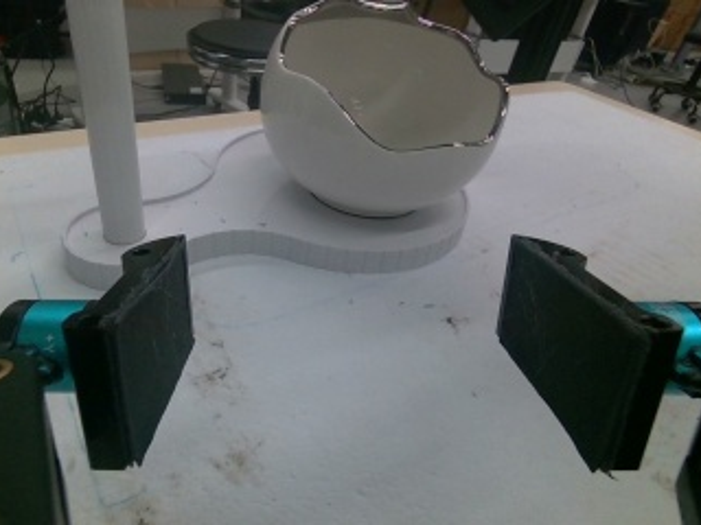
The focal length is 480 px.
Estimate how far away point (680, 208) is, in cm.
37.8
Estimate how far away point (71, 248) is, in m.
0.228
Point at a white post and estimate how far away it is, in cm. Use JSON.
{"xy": [115, 169], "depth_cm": 21.3}
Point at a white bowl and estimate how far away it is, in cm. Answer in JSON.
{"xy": [386, 99], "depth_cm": 31.5}
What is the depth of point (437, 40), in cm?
29.0
